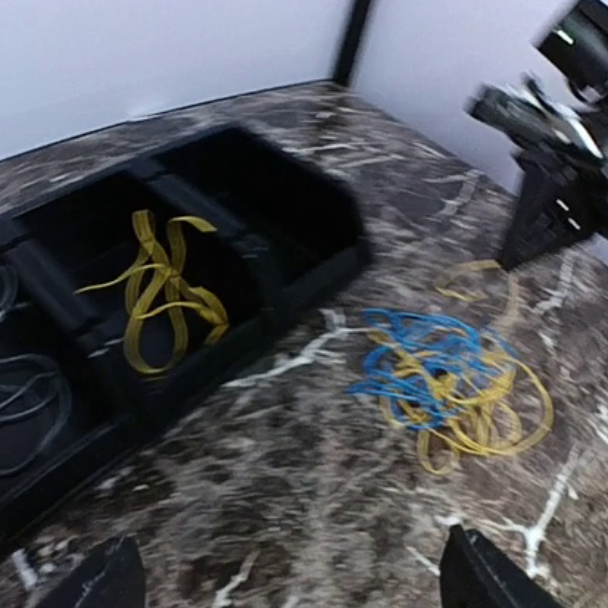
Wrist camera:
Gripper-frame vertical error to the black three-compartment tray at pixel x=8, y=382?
down by 89 mm

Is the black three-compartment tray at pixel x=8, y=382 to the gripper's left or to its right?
left

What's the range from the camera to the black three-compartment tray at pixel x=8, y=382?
303 mm

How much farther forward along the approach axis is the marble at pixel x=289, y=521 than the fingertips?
143 mm

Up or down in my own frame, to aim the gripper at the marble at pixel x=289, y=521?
down

